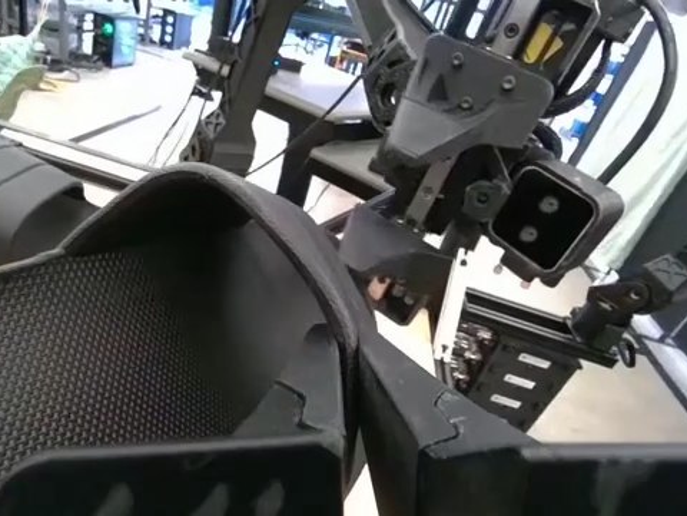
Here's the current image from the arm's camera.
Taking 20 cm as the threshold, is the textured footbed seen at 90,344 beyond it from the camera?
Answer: No.
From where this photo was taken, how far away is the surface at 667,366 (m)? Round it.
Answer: 3.15 m.
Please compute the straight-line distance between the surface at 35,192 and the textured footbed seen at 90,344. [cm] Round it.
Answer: 20 cm.
